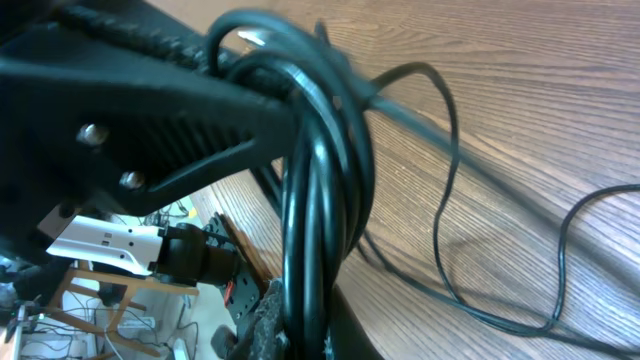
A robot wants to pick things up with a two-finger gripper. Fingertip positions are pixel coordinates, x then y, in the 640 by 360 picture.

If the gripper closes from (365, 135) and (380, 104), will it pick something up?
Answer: No

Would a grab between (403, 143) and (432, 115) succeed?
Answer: Yes

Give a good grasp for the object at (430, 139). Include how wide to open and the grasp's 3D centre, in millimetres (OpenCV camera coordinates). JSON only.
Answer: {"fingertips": [[399, 129], [413, 114]], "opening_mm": 29, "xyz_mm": [132, -83, 478]}

